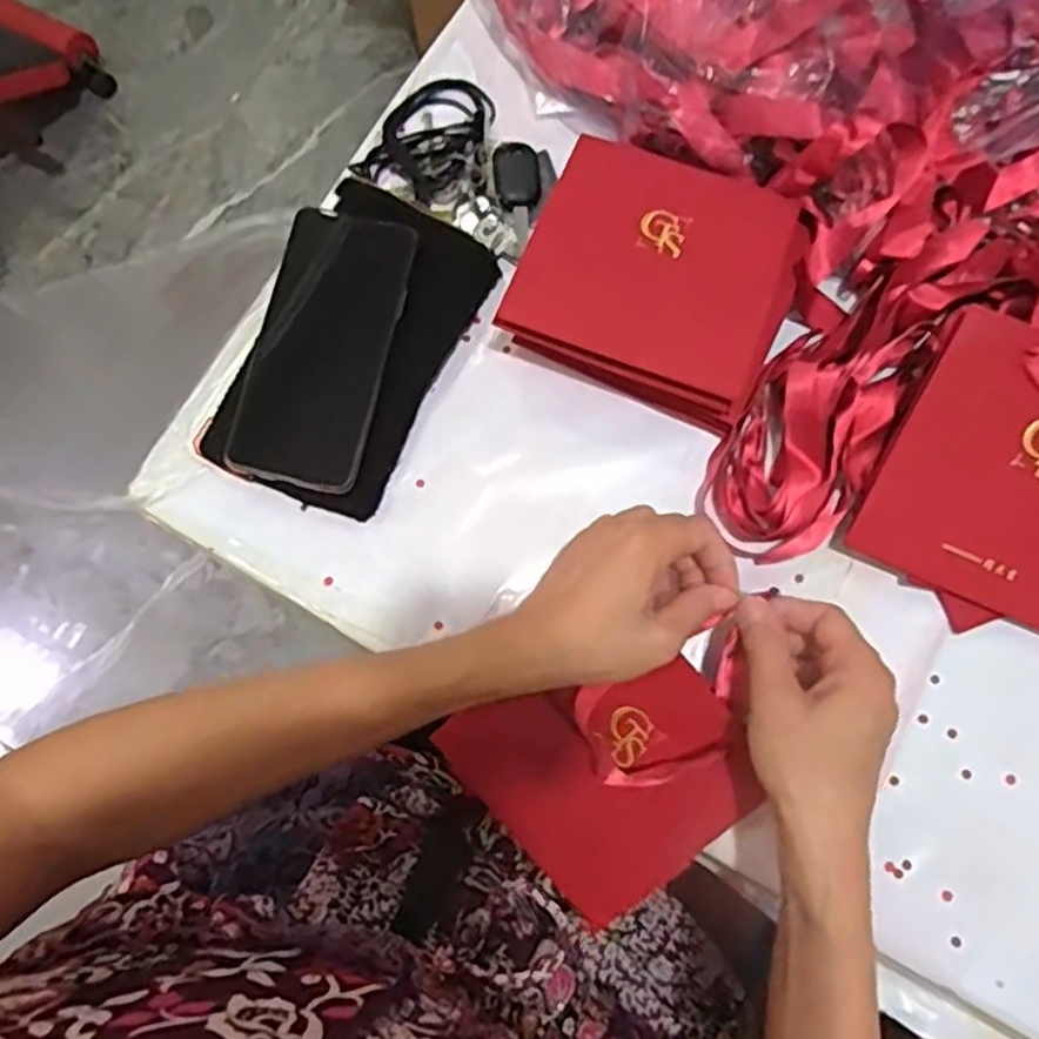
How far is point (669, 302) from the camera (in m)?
0.453
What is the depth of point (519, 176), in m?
0.510
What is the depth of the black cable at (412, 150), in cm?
52.8
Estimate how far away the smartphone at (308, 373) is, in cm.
47.9
